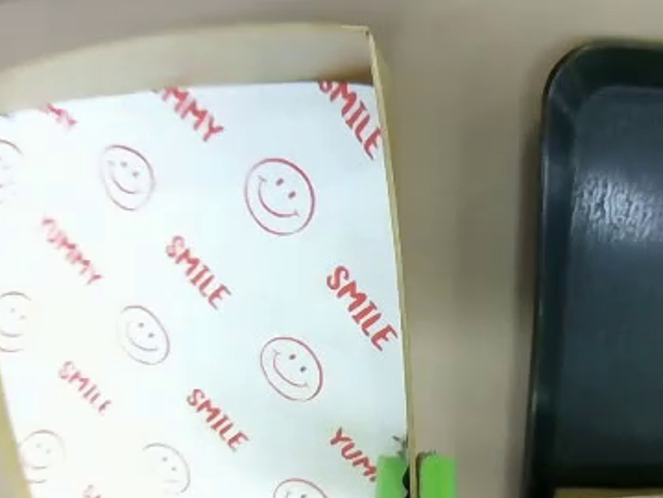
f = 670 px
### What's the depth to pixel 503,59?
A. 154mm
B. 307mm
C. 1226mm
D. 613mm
B

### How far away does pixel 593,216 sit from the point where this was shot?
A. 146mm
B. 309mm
B

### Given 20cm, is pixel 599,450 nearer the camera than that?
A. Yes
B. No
B

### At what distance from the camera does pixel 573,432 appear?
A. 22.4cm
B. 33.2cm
B

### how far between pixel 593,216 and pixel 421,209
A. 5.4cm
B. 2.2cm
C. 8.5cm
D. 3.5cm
C

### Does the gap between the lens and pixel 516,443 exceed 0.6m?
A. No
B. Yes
A

